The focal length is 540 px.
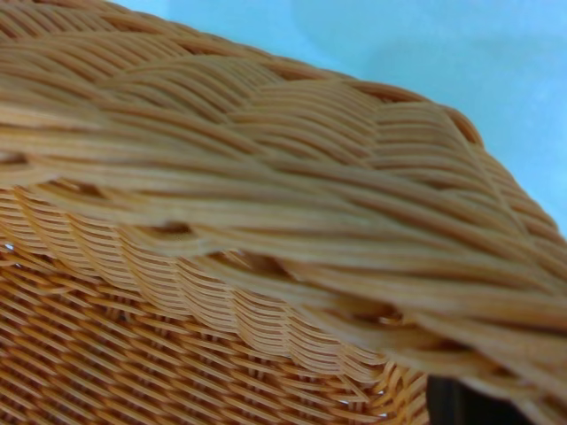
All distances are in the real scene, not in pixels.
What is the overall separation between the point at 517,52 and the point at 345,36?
89 millimetres

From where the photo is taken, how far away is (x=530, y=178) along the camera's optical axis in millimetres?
261

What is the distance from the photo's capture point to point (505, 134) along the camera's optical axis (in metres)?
0.26

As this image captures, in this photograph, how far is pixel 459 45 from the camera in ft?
0.85

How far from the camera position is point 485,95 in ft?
0.85

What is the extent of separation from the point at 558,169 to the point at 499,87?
0.154 ft

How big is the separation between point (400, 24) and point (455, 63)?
3.5 centimetres

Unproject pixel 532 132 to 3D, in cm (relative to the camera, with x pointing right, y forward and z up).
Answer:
(11.8, 25.3, 4.0)

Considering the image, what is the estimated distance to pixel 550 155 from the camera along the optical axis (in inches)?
9.89

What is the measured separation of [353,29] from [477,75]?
0.228 feet

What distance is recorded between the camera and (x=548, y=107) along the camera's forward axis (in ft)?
0.80

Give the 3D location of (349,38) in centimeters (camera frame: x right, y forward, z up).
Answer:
(3.8, 29.0, 9.6)

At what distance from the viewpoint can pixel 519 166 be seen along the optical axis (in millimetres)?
262

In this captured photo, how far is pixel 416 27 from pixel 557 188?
0.10 metres

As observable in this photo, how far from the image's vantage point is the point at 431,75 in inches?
10.74

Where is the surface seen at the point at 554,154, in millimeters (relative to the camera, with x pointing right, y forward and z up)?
(127, 250, 29)

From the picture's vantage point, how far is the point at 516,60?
246mm

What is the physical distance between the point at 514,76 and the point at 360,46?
8.0 cm
